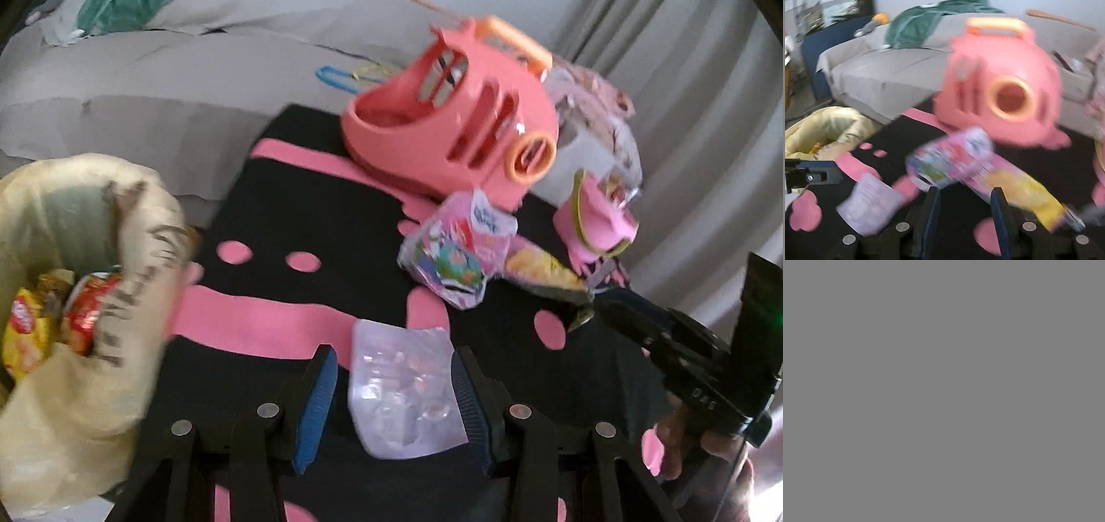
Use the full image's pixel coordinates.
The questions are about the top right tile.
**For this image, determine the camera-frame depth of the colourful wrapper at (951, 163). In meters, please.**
Approx. 0.231 m

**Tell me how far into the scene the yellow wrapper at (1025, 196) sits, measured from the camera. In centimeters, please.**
Approx. 17.5 cm

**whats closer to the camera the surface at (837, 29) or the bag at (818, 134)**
The bag at (818, 134)

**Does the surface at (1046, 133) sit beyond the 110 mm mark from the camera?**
Yes

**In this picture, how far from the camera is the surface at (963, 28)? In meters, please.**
Approx. 1.133 m

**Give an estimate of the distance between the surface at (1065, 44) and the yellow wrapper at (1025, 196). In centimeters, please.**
Approx. 98.3 cm

